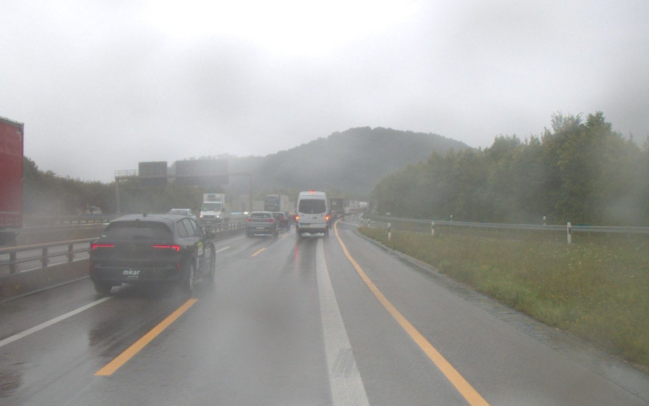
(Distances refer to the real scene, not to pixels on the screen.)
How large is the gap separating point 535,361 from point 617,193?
41.8 metres

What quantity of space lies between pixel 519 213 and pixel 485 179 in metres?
10.9

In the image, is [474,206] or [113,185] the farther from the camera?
[474,206]

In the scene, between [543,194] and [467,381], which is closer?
[467,381]

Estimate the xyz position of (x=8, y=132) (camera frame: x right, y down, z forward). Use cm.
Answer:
(-929, -197, 2118)

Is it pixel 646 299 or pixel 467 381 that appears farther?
pixel 646 299

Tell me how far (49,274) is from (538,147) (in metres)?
51.1

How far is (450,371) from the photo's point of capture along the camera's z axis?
22.9ft

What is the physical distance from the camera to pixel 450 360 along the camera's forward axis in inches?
296

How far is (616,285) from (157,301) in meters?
9.65

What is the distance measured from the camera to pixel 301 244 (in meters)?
41.9

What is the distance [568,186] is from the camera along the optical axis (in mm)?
50979

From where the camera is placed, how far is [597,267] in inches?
706

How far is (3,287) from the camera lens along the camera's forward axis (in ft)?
40.0

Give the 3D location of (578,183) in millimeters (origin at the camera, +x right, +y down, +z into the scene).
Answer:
(19389, -1407, 54603)

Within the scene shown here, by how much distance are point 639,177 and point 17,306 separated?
40338 mm

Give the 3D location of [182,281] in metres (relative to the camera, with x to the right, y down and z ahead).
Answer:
(-2.45, 1.29, 12.40)

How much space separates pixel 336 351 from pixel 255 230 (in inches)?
1357

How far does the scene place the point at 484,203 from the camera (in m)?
67.3

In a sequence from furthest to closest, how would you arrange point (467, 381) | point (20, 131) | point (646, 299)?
point (20, 131), point (646, 299), point (467, 381)

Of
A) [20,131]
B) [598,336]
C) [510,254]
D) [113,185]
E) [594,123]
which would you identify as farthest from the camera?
[594,123]

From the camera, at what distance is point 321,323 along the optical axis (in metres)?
9.93

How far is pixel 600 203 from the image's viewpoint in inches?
1927
